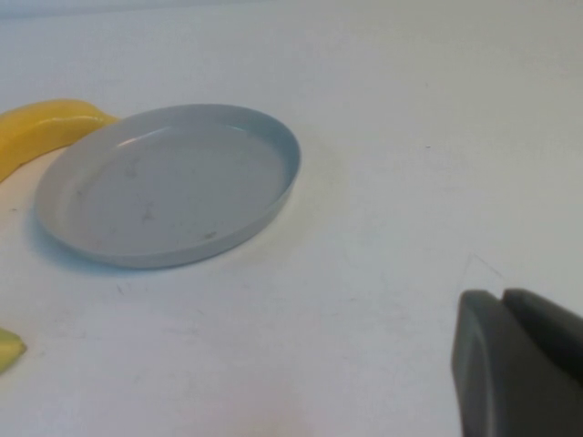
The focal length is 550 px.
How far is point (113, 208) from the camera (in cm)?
40.3
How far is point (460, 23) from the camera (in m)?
0.651
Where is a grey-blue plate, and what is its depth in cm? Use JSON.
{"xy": [168, 182], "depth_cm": 42.6}
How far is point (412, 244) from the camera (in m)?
0.354
